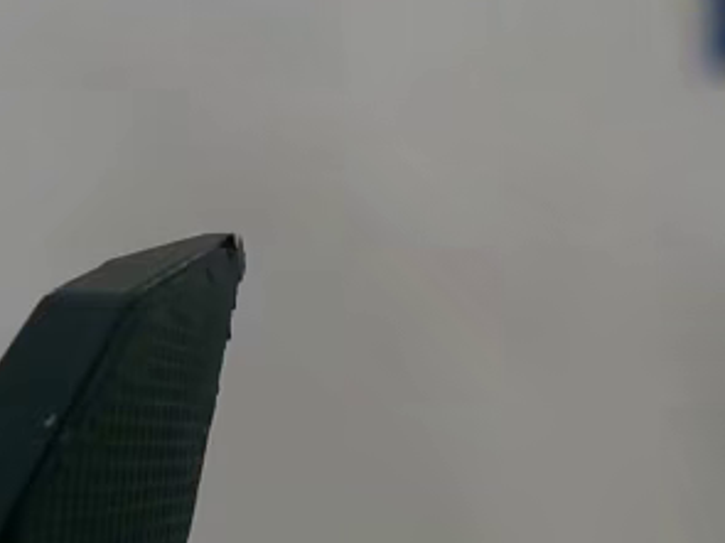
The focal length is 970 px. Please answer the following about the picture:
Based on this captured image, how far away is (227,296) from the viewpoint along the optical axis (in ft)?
0.34

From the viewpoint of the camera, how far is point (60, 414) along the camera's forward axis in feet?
0.22

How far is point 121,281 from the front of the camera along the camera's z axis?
0.09 metres

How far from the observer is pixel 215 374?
10.1 cm

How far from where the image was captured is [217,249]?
102 mm

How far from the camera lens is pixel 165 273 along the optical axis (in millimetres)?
86

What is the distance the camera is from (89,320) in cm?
7.6
